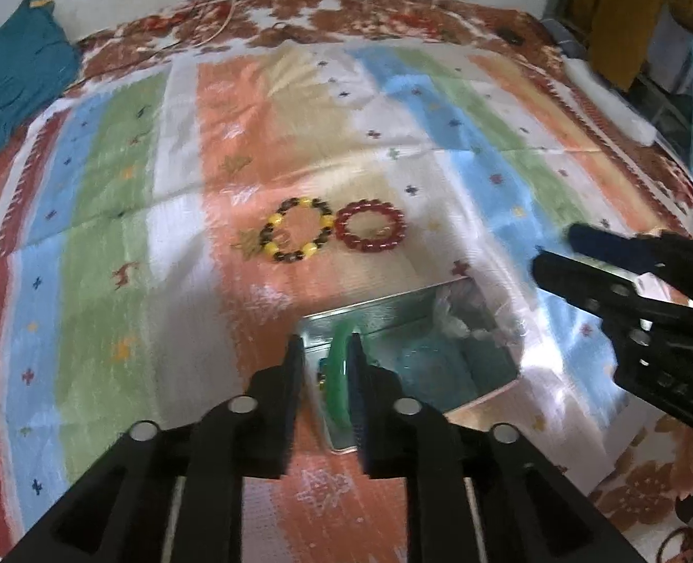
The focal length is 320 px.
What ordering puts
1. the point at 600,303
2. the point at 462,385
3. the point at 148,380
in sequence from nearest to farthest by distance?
the point at 600,303 < the point at 148,380 < the point at 462,385

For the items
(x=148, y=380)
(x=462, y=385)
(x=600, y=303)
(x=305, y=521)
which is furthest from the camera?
(x=462, y=385)

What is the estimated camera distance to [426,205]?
0.36 m

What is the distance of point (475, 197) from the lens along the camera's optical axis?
1.235 feet

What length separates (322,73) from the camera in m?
0.48

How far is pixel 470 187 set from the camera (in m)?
0.38

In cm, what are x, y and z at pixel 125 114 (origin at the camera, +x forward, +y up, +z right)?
(39.2, 27.7, -36.6)

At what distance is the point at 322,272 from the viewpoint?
303 mm

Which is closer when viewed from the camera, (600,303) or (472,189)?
(600,303)

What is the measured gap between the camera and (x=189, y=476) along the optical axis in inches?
1.92

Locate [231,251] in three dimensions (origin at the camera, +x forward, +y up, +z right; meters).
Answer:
(0.297, 0.028, -0.111)

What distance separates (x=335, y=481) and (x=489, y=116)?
1.958 ft

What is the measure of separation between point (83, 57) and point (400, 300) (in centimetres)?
95.9

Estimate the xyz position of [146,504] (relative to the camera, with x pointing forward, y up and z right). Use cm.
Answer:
(4.2, -4.4, -3.7)

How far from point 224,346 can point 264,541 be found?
16.0 centimetres

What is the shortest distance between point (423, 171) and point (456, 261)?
12.9cm

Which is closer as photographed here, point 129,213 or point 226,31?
point 129,213

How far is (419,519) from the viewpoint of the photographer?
0.144 feet

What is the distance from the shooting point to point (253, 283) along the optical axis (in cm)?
28.3

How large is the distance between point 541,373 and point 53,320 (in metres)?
0.49

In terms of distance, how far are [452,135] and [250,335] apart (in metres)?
0.39

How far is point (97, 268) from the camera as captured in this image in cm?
26.4

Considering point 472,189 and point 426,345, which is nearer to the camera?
point 426,345
